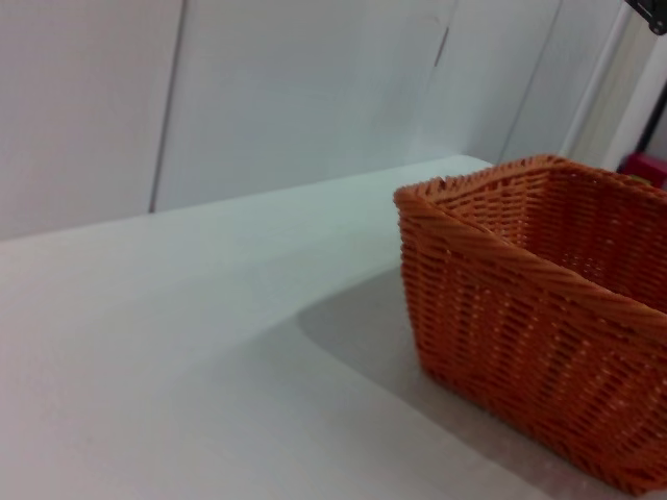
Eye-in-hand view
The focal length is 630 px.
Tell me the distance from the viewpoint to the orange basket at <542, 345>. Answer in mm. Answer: About 384 mm
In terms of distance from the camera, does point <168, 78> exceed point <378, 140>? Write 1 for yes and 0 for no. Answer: 0
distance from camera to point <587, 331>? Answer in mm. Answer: About 356 mm
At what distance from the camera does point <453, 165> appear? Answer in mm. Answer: About 1058 mm
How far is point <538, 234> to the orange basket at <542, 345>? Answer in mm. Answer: About 254 mm
